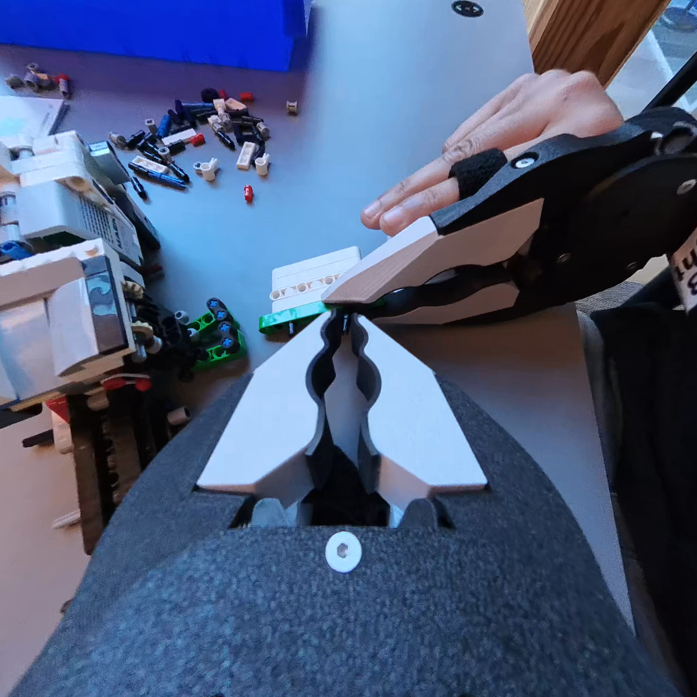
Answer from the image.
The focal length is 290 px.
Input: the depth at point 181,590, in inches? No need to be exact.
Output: The camera sees point 181,590 at a depth of 2 in.
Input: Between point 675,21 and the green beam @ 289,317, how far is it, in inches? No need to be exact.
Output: Going straight from the green beam @ 289,317 to point 675,21 covers 138 in.
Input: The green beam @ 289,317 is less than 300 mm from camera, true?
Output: Yes.
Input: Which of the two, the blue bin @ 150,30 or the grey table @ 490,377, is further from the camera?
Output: Out of the blue bin @ 150,30 and the grey table @ 490,377, the one further from the camera is the blue bin.
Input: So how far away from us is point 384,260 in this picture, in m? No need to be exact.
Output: The depth of point 384,260 is 0.13 m.
